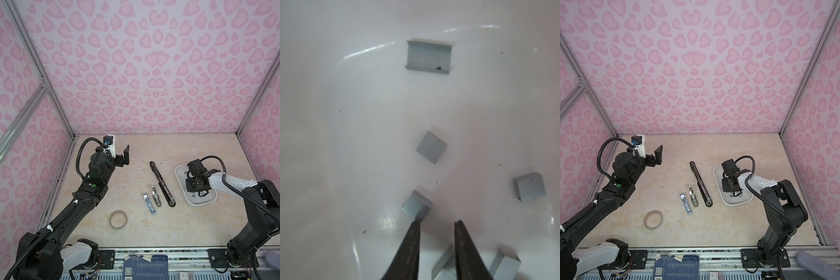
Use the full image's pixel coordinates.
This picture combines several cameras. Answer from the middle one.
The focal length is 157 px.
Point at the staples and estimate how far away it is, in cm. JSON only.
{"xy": [432, 147], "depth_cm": 9.3}
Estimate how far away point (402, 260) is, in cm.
6.5
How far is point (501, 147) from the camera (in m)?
0.10
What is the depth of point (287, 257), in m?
0.07
